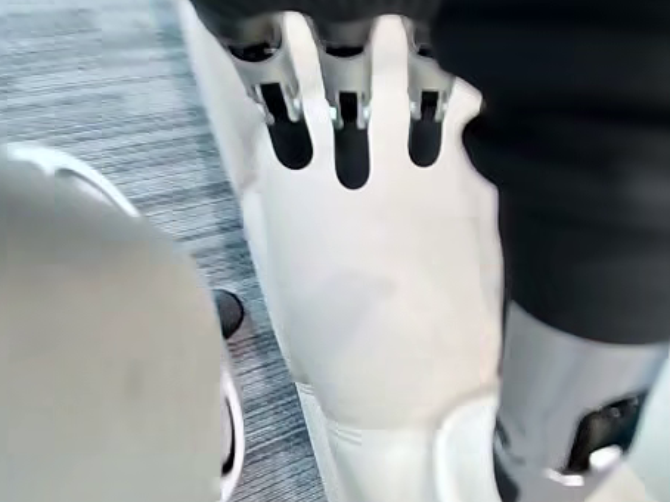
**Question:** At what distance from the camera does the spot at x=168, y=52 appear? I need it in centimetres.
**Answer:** 66.6

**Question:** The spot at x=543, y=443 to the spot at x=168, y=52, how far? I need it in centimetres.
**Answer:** 71.9

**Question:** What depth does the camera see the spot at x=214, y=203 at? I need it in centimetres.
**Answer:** 65.5

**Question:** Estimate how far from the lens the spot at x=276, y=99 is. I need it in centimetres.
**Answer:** 15.1

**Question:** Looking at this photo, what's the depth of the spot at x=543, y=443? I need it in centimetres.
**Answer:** 7.3

